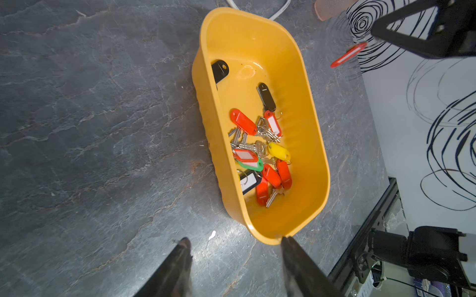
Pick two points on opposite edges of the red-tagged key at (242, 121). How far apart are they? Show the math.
Physical size ~ 5.0 cm
Endpoints: (230, 111), (256, 133)
Size in the image = sqrt((256 - 230)**2 + (133 - 111)**2) = 34 px
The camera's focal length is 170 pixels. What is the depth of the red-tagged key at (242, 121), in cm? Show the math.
Depth = focal length * physical size / size in the image = 170 * 5.0 / 34 = 25.0 cm
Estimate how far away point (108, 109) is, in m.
0.163
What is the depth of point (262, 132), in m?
0.264
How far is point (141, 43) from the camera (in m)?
0.187
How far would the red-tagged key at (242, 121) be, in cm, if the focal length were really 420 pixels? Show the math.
Depth = focal length * physical size / size in the image = 420 * 5.0 / 34 = 61.8 cm
